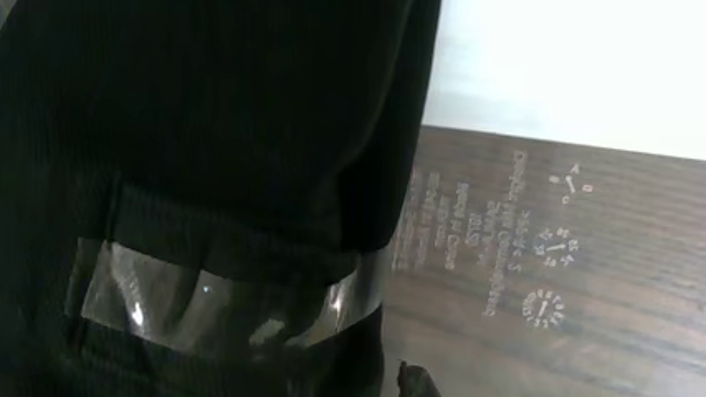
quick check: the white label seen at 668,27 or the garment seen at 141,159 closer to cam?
the garment

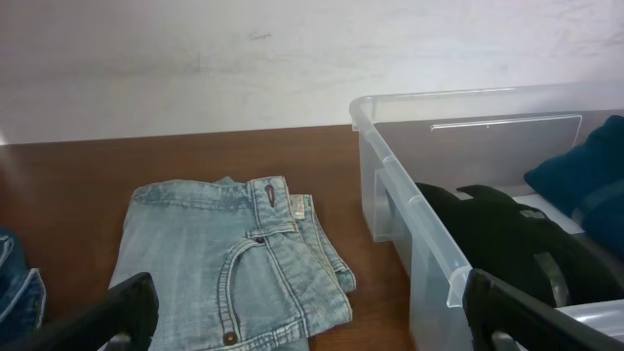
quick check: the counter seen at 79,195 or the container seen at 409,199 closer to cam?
the container

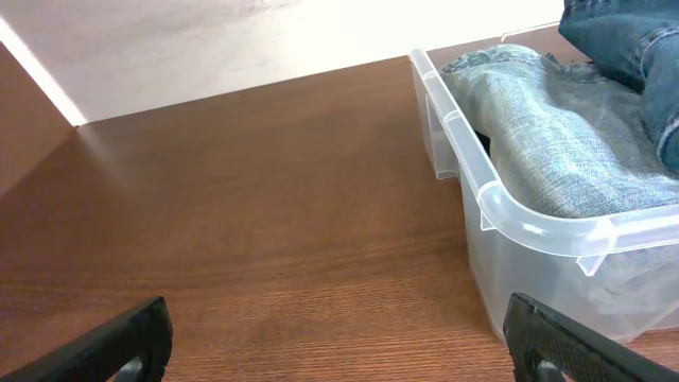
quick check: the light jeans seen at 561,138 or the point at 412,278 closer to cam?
the light jeans seen at 561,138

